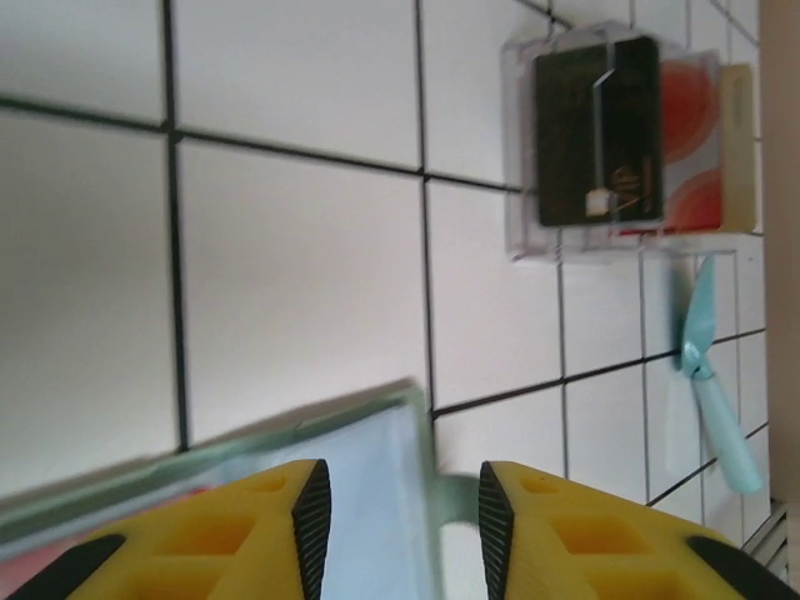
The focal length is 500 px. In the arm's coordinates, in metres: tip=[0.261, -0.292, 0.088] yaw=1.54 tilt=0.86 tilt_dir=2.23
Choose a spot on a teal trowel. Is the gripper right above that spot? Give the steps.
Teal trowel: at (723, 431)
Spot straight below the gripper: (233, 421)
Gap right in the picture ≈ 0.386 m
Gap up in the picture ≈ -0.054 m
Picture right, in the arm's axes = (cos(yaw), sin(yaw)) = (cos(1.54), sin(1.54)) = (0.031, 1.000)
Picture up, in the arm's axes = (-sin(yaw), cos(yaw)) = (-1.000, 0.031)
Move = gap right × picture right + gap up × picture up = 0.386 × (0.031, 1.000) + (-0.054) × (-1.000, 0.031) = (0.066, 0.384) m
Target = tip + move = (0.261, -0.292) + (0.066, 0.384) = (0.327, 0.092) m
Length of the move = √(0.066² + 0.384²) = 0.390 m
Lined up (within 0.02 m)? 0.390 ≥ 0.02, so no
